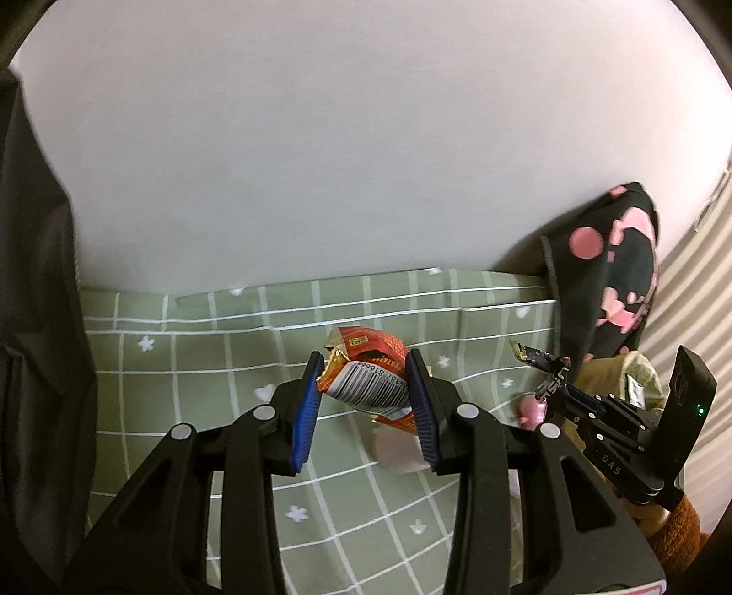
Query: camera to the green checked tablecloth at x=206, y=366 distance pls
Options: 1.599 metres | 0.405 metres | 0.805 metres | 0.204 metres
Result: 0.204 metres
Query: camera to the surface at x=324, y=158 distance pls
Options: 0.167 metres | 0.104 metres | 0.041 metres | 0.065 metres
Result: 0.167 metres
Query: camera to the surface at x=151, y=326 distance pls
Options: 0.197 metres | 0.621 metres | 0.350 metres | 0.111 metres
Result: 0.197 metres
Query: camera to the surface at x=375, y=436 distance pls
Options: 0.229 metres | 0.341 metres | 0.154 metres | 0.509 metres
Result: 0.229 metres
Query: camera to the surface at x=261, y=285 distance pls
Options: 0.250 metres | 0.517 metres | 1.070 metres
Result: 0.250 metres
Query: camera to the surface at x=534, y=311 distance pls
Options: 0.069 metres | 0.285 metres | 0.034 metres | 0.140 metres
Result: 0.285 metres
